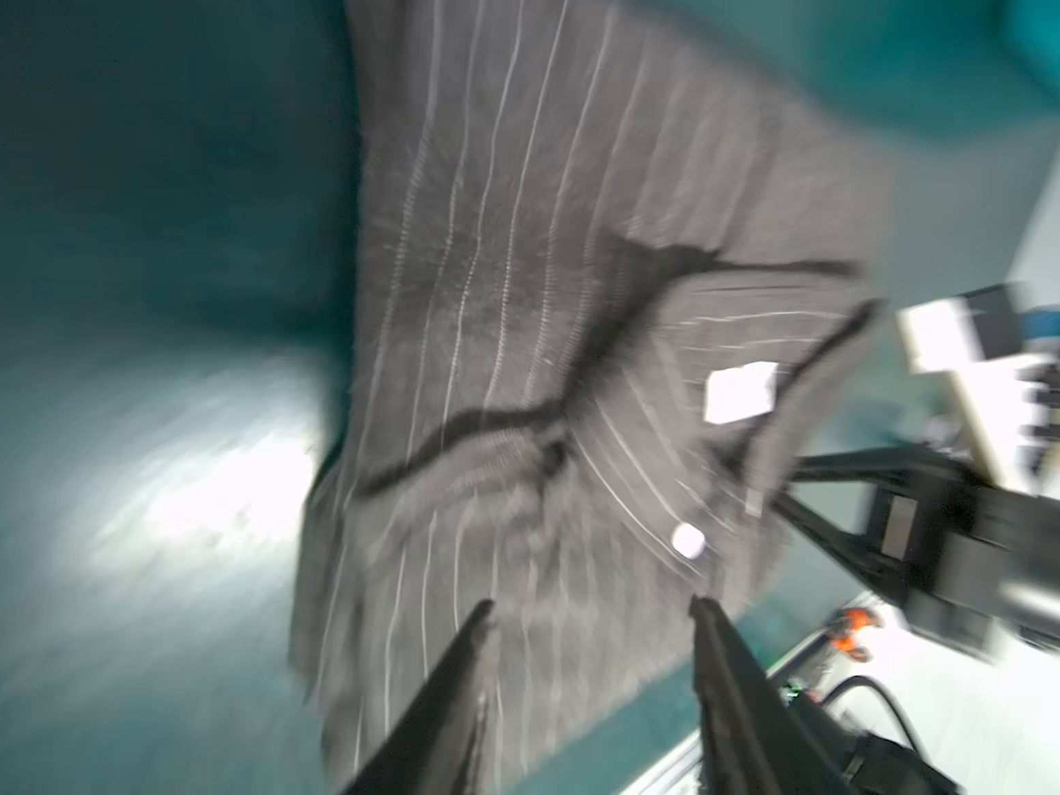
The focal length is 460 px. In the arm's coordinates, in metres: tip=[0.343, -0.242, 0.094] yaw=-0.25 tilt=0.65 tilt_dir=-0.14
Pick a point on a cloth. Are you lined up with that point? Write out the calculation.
Cloth: pixel (618, 213)
Spot straight below the gripper: (465, 479)
Gap right in the picture ≈ 0.058 m
Gap up in the picture ≈ 0.071 m
Picture right, in the arm's axes = (cos(yaw), sin(yaw)) = (cos(-0.25), sin(-0.25)) = (0.969, -0.247)
Picture up, in the arm's axes = (-sin(yaw), cos(yaw)) = (0.247, 0.969)
Move = gap right * picture right + gap up * picture up = 0.058 * (0.969, -0.247) + 0.071 * (0.247, 0.969) = (0.074, 0.054) m
Goal = tip + move = (0.343, -0.242) + (0.074, 0.054) = (0.417, -0.188) m
Length of the move = sqrt(0.074^2 + 0.054^2) = 0.092 m
Lined up (within 0.02 m)? 0.092 >= 0.02, so no
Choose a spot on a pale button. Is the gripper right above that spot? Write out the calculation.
Pale button: pixel (687, 539)
Spot straight below the gripper: (465, 479)
Gap right in the picture ≈ 0.084 m
Gap up in the picture ≈ -0.053 m
Picture right, in the arm's axes = (cos(yaw), sin(yaw)) = (cos(-0.25), sin(-0.25)) = (0.969, -0.247)
Picture up, in the arm's axes = (-sin(yaw), cos(yaw)) = (0.247, 0.969)
Move = gap right * picture right + gap up * picture up = 0.084 * (0.969, -0.247) + (-0.053) * (0.247, 0.969) = (0.068, -0.072) m
Goal = tip + move = (0.343, -0.242) + (0.068, -0.072) = (0.411, -0.314) m
Length of the move = sqrt(0.068^2 + (-0.072)^2) = 0.099 m
Lined up (within 0.02 m)? 0.099 >= 0.02, so no
